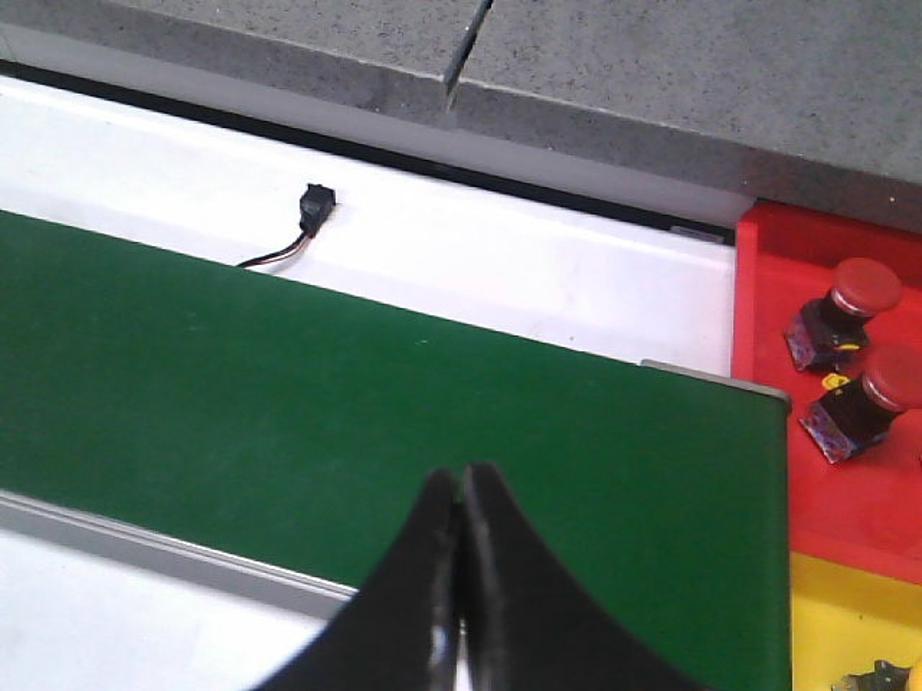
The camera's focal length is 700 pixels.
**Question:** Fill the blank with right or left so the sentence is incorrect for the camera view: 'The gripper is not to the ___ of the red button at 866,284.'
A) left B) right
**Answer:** A) left

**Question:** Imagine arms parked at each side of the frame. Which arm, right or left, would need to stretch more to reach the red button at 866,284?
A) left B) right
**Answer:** A) left

